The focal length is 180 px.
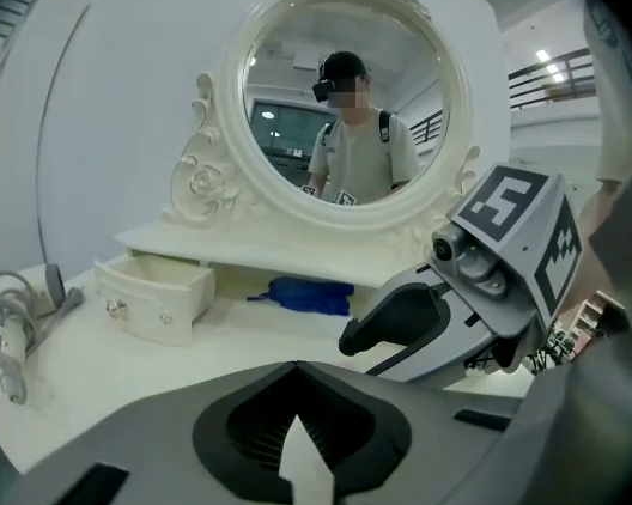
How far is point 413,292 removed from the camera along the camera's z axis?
14.3cm

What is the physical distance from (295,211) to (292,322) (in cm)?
19.5

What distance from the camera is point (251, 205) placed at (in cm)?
32.7

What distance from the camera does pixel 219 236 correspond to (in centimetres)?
32.5

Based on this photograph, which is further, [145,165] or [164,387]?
[145,165]

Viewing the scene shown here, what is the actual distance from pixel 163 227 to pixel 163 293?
0.24 m

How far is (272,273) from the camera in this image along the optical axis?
0.35 meters

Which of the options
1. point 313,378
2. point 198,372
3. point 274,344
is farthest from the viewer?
point 274,344

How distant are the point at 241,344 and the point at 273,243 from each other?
19.9 centimetres

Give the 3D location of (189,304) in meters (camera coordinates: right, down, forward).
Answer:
(-0.134, 0.054, 0.161)

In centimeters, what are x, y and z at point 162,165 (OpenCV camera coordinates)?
(-31.1, -18.9, 28.2)

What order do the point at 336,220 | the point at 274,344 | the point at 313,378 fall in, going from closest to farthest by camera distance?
the point at 313,378 → the point at 274,344 → the point at 336,220

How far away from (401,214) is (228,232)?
0.34 meters

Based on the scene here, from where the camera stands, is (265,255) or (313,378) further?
(265,255)

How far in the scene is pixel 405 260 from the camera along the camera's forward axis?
385 millimetres

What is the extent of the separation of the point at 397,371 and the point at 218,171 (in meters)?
0.38

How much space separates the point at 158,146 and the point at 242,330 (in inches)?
15.98

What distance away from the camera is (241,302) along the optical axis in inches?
10.94

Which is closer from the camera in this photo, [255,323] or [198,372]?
[198,372]

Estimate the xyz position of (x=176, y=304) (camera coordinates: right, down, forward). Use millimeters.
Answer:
(-144, 52, 150)

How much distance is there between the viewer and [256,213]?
0.33 m

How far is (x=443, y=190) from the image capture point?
34.2 cm

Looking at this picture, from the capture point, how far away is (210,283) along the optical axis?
0.767 feet
